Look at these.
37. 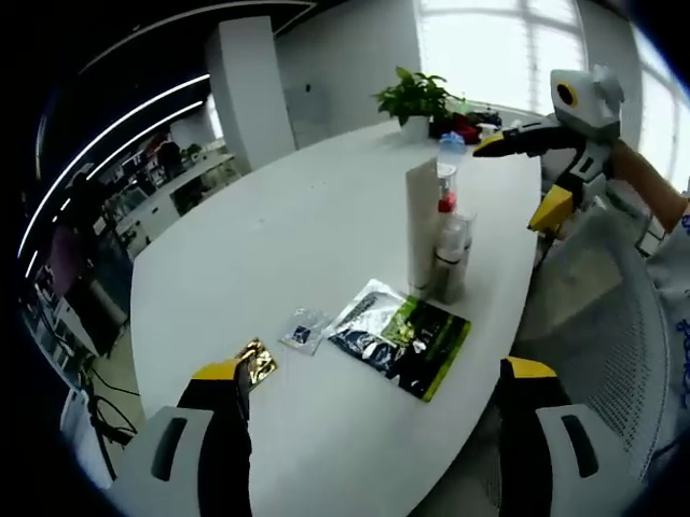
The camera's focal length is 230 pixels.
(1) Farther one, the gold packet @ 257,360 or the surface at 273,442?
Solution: The gold packet @ 257,360.
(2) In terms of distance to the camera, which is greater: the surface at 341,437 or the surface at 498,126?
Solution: The surface at 498,126.
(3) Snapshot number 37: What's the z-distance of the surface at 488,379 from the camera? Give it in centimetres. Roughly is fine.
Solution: 21 cm.
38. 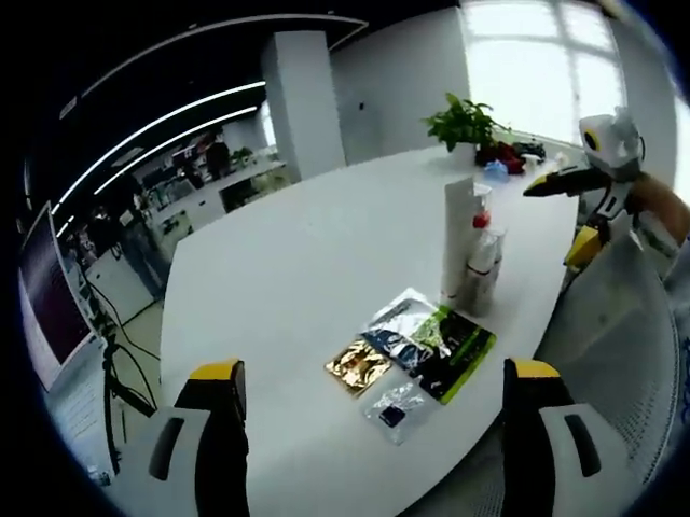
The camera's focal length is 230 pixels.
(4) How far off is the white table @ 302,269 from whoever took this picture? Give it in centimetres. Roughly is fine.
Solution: 45 cm.
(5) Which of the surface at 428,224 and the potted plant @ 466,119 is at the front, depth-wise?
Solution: The surface at 428,224.
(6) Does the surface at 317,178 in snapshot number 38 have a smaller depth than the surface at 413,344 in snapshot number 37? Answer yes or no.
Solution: No.
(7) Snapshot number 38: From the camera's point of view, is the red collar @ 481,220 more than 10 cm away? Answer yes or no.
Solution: Yes.
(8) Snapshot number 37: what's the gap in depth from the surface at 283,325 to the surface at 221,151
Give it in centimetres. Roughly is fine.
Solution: 314 cm.
